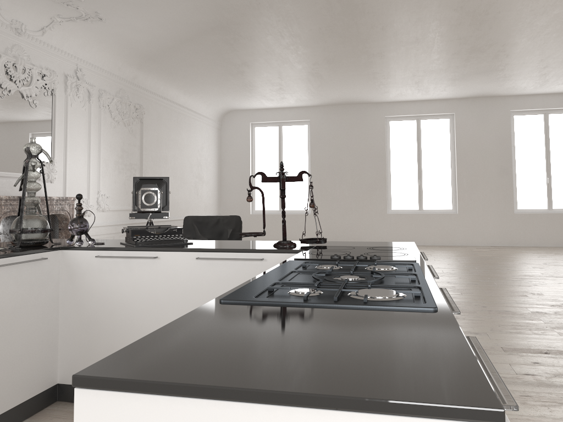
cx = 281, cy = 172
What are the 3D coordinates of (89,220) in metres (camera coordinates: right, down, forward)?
(-3.14, 0.78, 7.94)

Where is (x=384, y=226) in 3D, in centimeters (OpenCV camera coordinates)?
(273, 144, 1294)

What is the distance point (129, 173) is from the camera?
9.19 m

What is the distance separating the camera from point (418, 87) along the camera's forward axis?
1143 centimetres

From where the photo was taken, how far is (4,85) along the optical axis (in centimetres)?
622

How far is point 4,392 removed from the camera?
2.42 m

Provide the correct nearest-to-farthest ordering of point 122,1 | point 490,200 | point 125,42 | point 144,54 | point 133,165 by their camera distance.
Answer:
point 122,1 → point 125,42 → point 144,54 → point 133,165 → point 490,200

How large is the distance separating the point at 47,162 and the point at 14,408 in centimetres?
512

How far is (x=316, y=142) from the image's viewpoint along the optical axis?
44.2 feet

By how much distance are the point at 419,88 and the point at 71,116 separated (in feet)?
25.4

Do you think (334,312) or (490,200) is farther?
(490,200)

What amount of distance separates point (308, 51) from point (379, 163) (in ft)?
17.3

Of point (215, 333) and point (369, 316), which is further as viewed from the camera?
point (369, 316)

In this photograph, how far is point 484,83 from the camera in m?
11.1

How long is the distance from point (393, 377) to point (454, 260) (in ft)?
30.5

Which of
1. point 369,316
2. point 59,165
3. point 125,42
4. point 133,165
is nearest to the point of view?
point 369,316

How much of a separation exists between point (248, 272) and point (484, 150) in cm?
1133

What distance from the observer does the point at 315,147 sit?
44.2ft

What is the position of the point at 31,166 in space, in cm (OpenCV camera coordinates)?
(-150, -3, 291)

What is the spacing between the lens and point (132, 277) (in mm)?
2738

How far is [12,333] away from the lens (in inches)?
97.6

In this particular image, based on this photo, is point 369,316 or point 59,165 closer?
point 369,316

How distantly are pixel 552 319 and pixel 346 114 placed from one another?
9.26m
